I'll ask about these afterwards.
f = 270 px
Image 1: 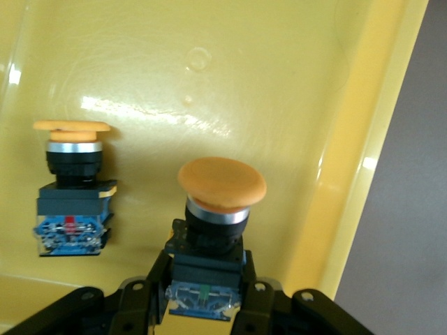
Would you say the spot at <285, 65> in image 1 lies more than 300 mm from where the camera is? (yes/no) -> No
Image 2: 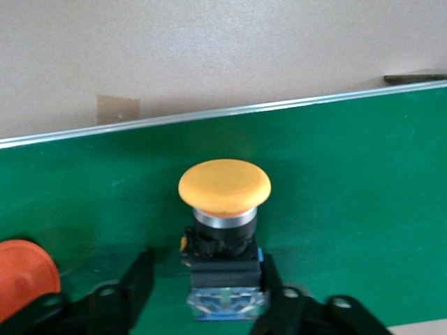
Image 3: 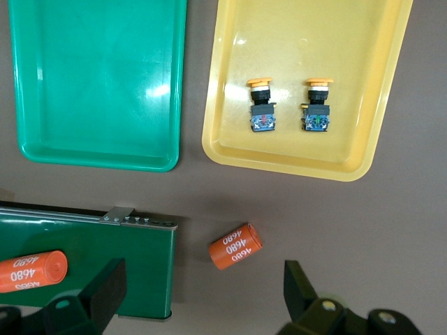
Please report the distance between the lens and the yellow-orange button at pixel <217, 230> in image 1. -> Depth: 123 mm.
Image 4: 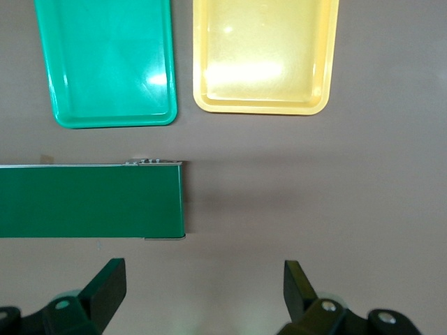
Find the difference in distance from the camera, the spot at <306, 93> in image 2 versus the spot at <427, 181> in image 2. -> Estimated 50 mm.
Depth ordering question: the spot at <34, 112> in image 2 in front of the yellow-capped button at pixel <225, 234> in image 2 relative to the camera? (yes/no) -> No
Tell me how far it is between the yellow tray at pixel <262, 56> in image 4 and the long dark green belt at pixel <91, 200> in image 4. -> Around 442 mm, point to point.
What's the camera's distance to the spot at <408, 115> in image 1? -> The depth is 216 mm.
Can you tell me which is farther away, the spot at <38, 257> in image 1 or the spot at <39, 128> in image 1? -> Looks like the spot at <38, 257> in image 1.
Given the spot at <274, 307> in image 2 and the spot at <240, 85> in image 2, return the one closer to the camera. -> That's the spot at <274, 307> in image 2.
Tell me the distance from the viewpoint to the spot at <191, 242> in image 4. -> The depth is 623 mm.
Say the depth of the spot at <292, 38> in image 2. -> The camera is 178 mm from the spot at <292, 38> in image 2.
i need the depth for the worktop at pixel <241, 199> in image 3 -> Around 457 mm.
